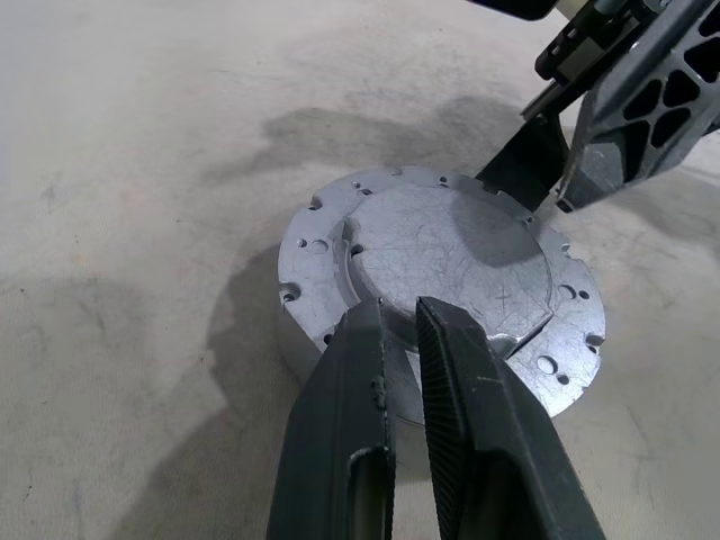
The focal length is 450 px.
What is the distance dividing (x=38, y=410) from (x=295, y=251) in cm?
7.9

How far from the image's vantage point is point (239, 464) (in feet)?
0.372

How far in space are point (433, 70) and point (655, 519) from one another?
9.91 inches

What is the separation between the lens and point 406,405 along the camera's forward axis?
0.101 meters

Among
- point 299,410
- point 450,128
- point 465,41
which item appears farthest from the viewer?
point 465,41

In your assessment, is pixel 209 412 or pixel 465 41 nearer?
pixel 209 412

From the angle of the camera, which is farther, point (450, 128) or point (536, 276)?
point (450, 128)

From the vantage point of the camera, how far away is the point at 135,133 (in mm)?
195

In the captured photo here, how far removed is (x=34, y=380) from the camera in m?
0.120

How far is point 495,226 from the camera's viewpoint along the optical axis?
5.44 inches

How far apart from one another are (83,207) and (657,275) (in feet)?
0.770

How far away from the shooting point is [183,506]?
0.344ft

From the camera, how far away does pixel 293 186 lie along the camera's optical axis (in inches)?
7.50

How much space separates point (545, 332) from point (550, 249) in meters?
0.035

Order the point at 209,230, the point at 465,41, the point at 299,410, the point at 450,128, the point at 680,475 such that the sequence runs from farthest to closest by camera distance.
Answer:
the point at 465,41
the point at 450,128
the point at 209,230
the point at 680,475
the point at 299,410

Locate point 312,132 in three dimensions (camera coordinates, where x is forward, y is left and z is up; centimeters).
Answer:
(21.8, 2.3, 6.9)

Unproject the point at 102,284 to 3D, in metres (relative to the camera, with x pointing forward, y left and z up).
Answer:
(0.144, 0.084, -0.004)

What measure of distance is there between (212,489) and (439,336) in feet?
0.237

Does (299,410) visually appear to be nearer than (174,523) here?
Yes

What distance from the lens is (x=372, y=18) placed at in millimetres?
307

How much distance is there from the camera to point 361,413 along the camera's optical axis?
6.3 cm

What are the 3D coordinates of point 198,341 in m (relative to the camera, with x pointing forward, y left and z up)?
(0.135, 0.049, -0.021)

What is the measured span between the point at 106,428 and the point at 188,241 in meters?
0.070
